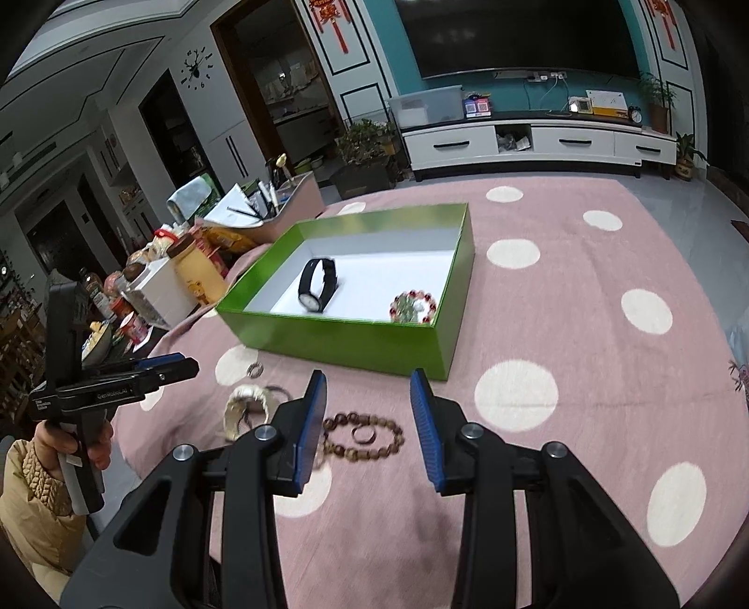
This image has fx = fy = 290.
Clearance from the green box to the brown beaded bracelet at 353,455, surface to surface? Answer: Approx. 42 mm.
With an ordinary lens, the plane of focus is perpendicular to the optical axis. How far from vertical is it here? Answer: Approx. 39 deg.
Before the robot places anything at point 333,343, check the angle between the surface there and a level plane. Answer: Approx. 89 deg.
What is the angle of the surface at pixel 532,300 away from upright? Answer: Approx. 90 deg.
